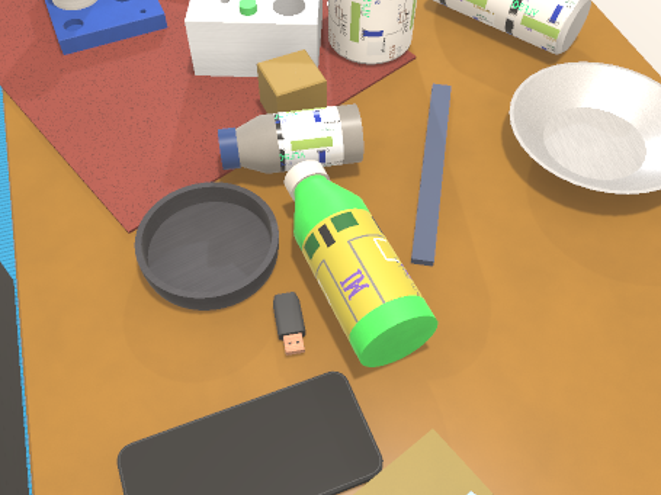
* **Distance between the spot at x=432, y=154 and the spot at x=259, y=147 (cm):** 13.5
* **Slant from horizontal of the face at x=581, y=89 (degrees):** 38
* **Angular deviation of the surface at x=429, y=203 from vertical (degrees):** 90
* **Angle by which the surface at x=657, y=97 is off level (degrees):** 40
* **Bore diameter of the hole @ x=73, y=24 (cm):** 1.8
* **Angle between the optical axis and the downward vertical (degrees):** 35
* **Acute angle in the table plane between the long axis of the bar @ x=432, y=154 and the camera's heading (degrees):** 9
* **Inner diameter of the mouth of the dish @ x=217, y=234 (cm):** 8.9
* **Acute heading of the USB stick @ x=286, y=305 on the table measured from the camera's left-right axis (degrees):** 79
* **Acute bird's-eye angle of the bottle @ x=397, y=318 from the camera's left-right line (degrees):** 65
